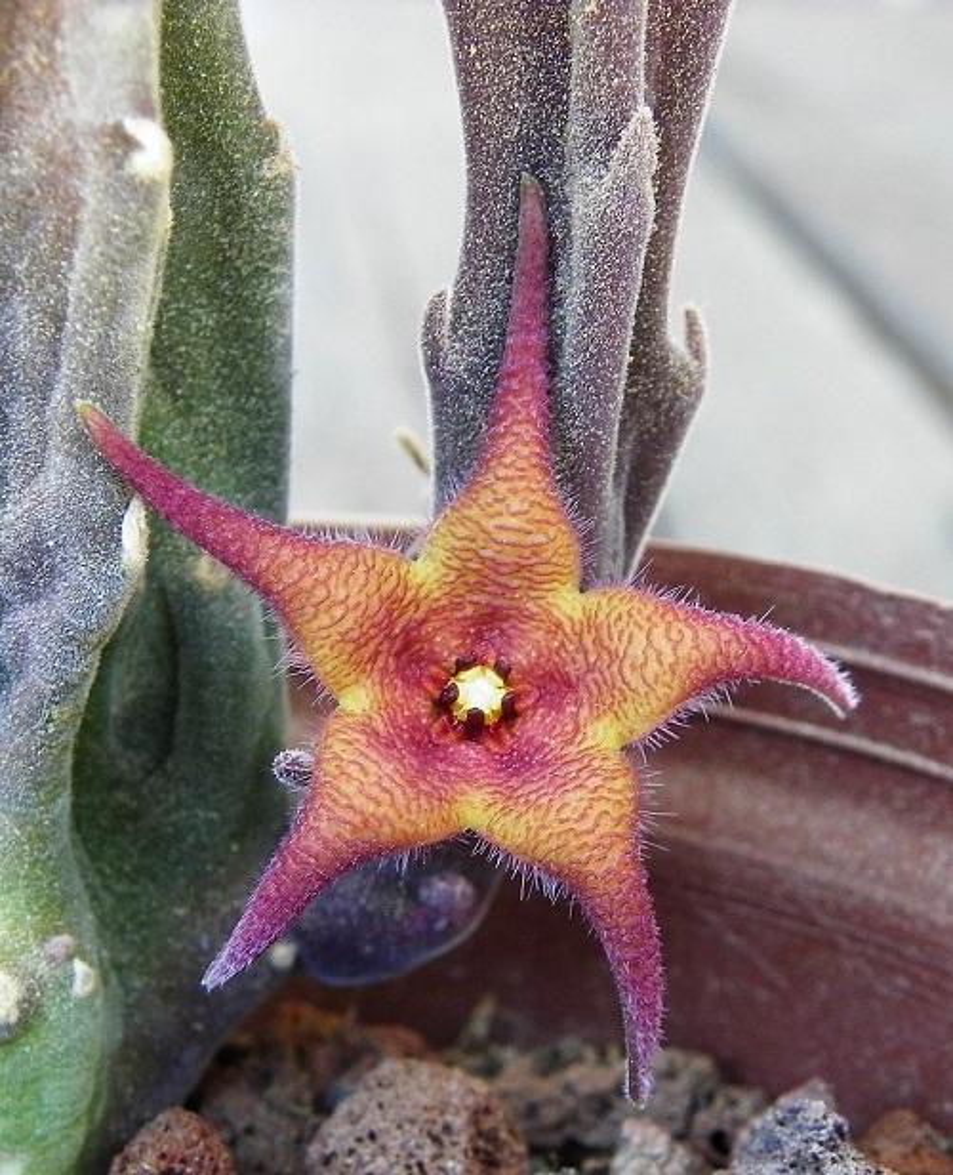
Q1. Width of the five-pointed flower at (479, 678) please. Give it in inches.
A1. 2.0 inches

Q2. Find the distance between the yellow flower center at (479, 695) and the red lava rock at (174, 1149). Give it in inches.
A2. 1.5 inches

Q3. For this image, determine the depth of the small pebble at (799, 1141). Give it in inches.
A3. 5.5 inches

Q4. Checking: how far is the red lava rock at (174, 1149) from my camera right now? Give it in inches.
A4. 5.6 inches

